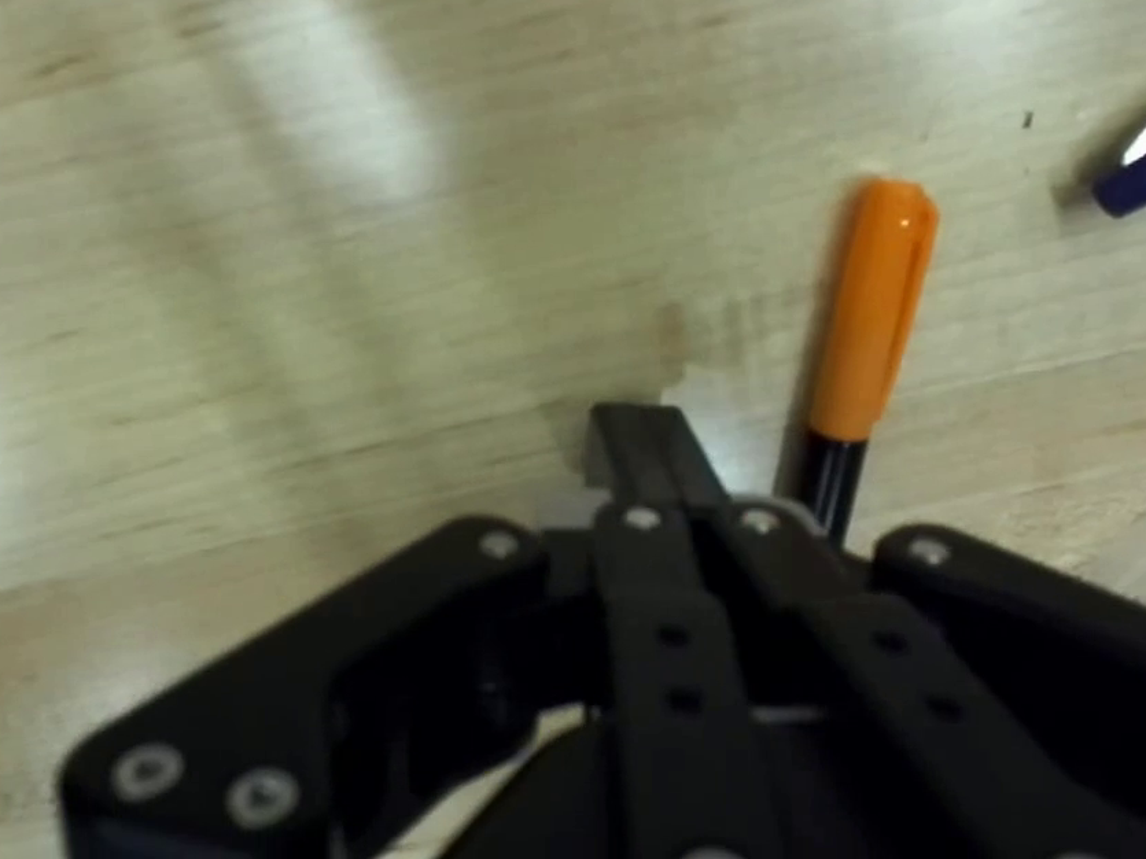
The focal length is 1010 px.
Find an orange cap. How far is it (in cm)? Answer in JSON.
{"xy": [898, 216], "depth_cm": 15.3}
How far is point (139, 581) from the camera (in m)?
0.184
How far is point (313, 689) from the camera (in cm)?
9.3
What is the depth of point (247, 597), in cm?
18.5
